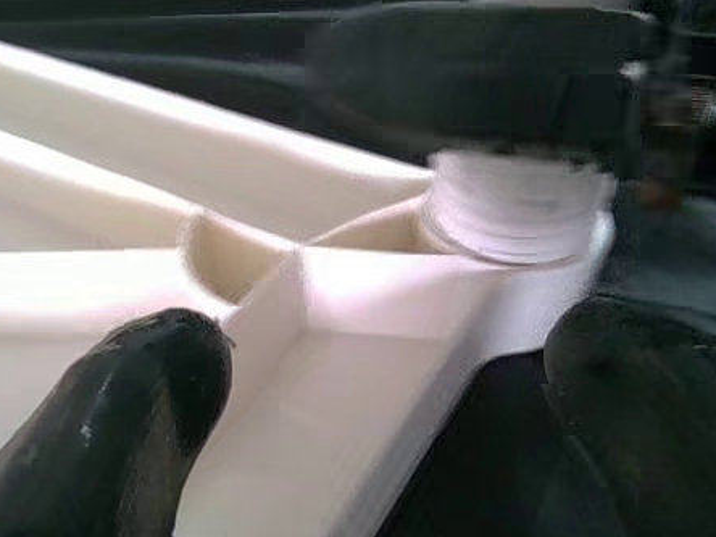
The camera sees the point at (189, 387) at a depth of 8 centimetres.
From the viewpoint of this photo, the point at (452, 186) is 19 centimetres away.
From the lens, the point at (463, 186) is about 19 centimetres away.
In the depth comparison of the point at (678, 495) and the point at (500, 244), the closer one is the point at (678, 495).
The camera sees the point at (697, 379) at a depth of 7 centimetres.
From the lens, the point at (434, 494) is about 18 centimetres away.
